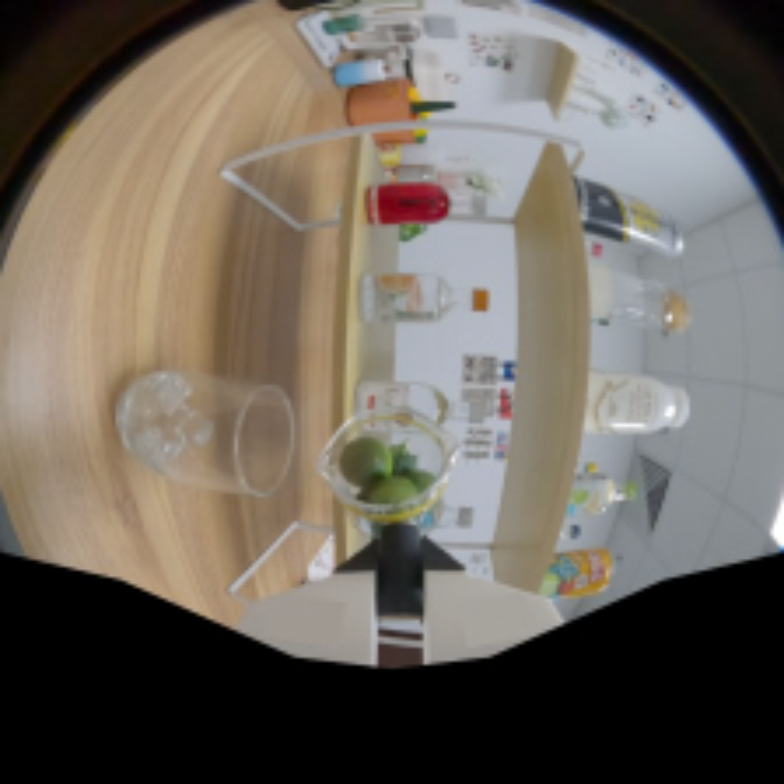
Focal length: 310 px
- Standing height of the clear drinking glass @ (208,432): 13.5 cm.
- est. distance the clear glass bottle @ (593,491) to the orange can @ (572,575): 9.1 cm.
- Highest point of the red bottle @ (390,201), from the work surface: 21.9 cm.
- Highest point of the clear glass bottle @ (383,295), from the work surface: 25.0 cm.
